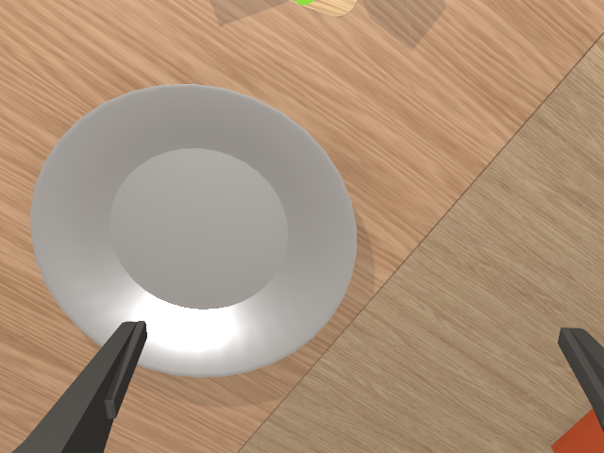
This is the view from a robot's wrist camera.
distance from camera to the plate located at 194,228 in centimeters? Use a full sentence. The plate located at 194,228 appears at a camera distance of 42.5 centimetres.
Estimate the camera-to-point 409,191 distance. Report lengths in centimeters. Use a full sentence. Relative to the camera, point 409,191 sits at a depth of 41.9 centimetres.
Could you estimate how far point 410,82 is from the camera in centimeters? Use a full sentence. The depth of point 410,82 is 39.1 centimetres.
